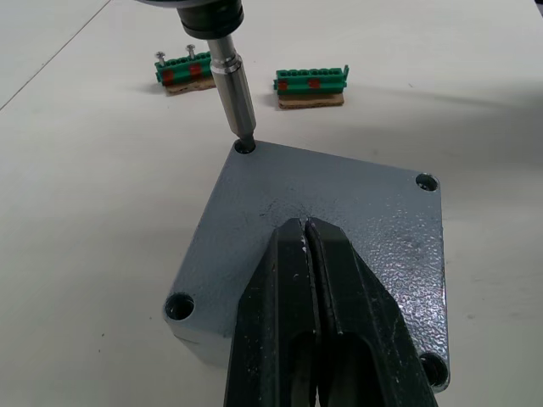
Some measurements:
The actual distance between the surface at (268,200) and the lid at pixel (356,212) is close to three centimetres.
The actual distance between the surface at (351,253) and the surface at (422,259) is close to three centimetres.
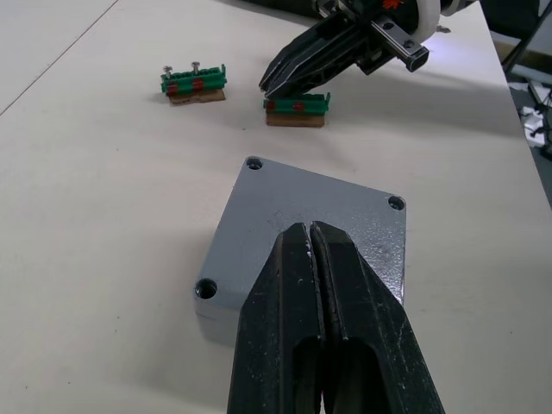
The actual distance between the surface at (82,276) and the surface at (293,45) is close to nineteen centimetres.
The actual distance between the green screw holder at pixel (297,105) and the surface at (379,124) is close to seven centimetres.
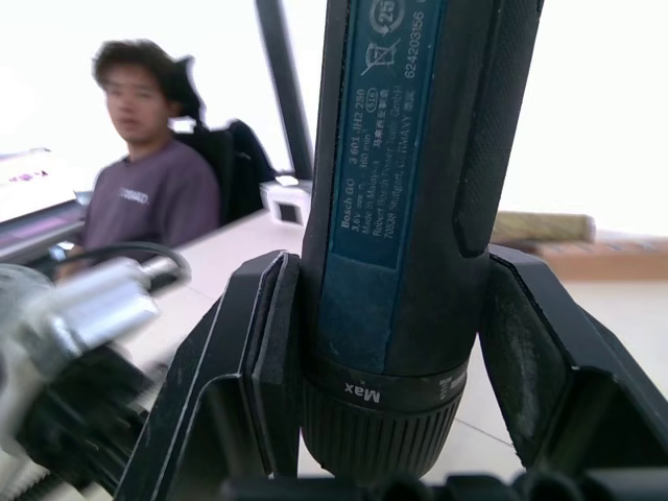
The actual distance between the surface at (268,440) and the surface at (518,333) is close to five centimetres.
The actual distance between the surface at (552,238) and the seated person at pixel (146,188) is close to eighty-three centimetres.
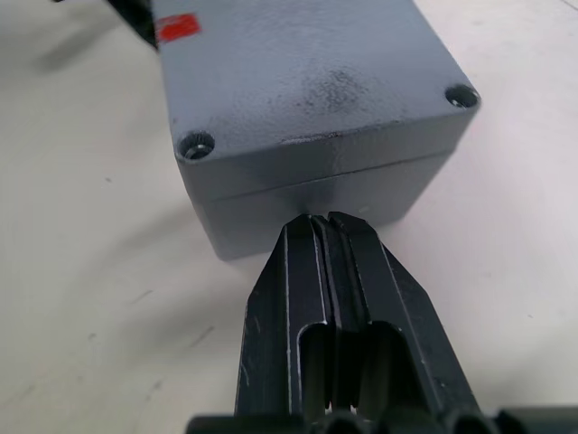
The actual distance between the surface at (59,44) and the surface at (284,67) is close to thirteen centimetres.
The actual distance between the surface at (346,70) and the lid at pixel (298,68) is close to one centimetre.
